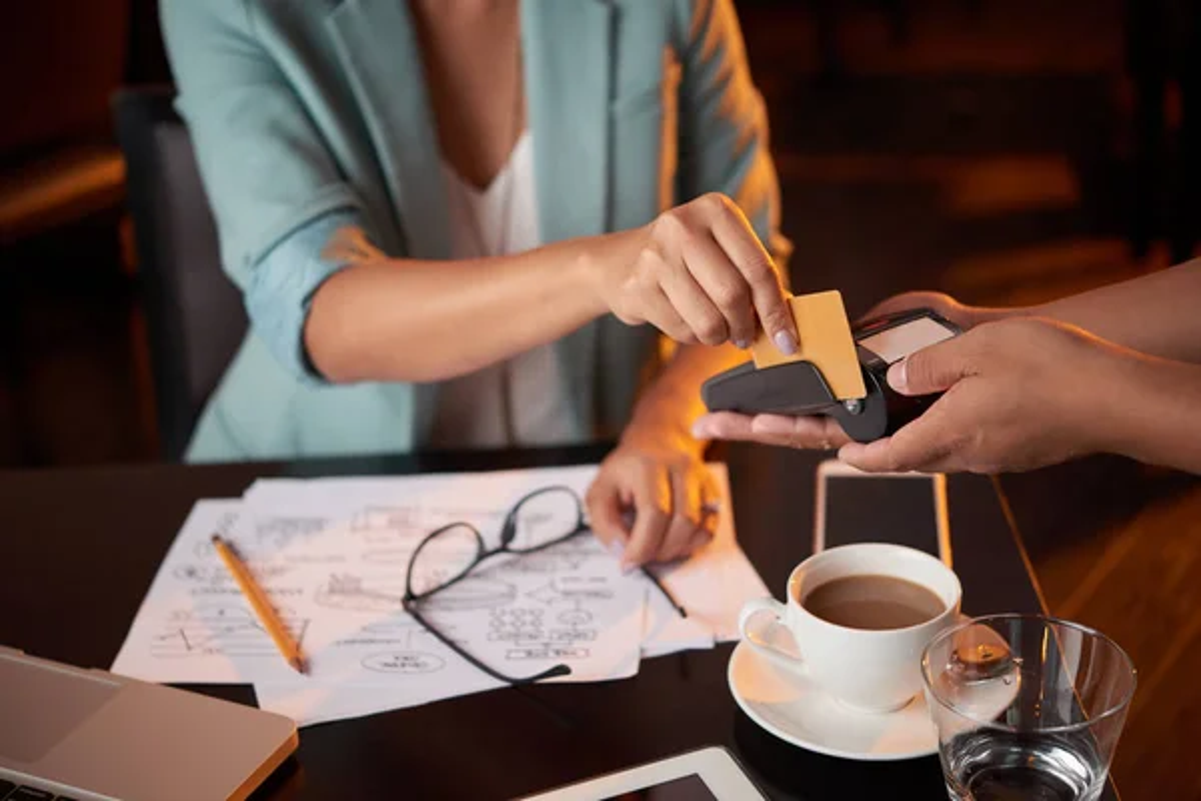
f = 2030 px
Along the camera's viewing axis, the black chair at 177,261 is 1.7 m out.
The spot at pixel 423,511 has a depth from the camera of 1.4 m.
Measured from the camera, the eyeglasses at 517,541 is 1.4 m away.
The depth of the white saucer at 825,715 is 1.2 m.
The estimated distance from the gold credit card at 819,343 to the white coffee cup at 855,649 is 0.2 m.
The estimated depth of the gold credit card at 819,343 from the camera is 1.2 m.
Comparing the white coffee cup at 855,649 with the spot at pixel 443,45, the object at greater depth is the spot at pixel 443,45.
From the viewpoint of this photo, the spot at pixel 581,527 is 1.4 m away.
